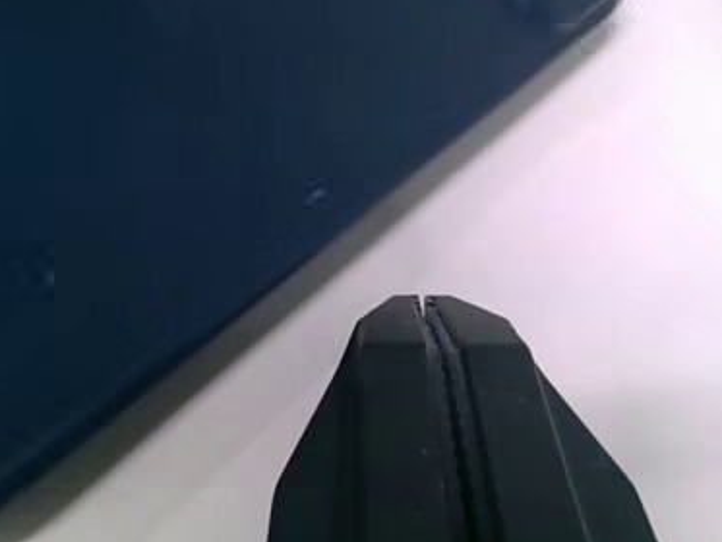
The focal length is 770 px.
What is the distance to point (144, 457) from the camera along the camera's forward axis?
3.86 inches

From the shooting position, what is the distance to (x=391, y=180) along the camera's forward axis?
0.443 ft

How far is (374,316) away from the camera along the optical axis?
0.086 m

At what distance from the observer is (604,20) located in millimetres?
183

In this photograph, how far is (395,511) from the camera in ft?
0.198

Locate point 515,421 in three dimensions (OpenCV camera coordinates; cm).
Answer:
(1.4, 1.3, 6.7)

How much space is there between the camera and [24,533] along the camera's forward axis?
0.088 metres

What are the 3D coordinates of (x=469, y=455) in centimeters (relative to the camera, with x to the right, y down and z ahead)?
(0.9, 1.6, 6.5)

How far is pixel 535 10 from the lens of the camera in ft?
0.526

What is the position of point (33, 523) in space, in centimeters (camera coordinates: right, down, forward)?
(-3.8, 3.0, 8.9)

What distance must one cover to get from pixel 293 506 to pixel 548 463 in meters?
0.022

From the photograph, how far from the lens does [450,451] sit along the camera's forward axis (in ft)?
0.218

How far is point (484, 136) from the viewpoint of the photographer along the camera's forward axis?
0.491 ft
